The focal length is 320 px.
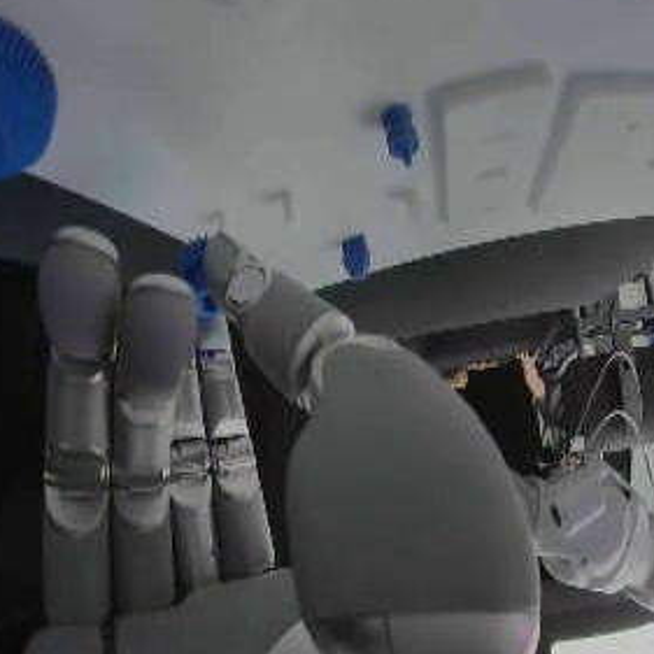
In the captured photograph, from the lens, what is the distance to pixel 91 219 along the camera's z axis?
0.492 feet

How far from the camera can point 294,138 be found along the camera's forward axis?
0.138 metres

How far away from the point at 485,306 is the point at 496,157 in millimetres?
400

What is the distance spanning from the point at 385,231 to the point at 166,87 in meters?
0.171

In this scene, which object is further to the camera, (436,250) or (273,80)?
(436,250)

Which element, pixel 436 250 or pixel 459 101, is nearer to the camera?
pixel 459 101

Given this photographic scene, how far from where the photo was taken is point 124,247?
0.184 meters

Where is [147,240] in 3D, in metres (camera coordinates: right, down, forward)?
(-0.116, -0.050, 0.184)

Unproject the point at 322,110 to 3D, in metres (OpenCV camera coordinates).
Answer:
(0.000, -0.074, 0.126)

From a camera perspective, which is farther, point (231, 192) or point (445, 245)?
point (445, 245)

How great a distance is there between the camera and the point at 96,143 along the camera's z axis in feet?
0.341

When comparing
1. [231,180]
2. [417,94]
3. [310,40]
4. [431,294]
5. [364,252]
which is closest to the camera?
[310,40]

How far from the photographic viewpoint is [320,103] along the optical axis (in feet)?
0.400

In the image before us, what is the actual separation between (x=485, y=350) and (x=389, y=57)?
1375mm

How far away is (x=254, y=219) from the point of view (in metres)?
0.191

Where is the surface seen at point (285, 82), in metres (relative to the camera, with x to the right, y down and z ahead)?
(-0.013, -0.076, 0.109)

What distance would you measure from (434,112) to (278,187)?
0.085 meters

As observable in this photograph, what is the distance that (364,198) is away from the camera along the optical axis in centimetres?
19.2

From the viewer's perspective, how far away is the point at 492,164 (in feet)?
0.518

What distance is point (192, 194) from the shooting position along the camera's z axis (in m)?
0.155

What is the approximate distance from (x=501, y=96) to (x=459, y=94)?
0.060 feet

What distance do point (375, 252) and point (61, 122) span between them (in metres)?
0.227

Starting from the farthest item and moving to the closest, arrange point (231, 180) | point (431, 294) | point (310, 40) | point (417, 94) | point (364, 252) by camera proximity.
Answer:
point (431, 294), point (364, 252), point (231, 180), point (417, 94), point (310, 40)
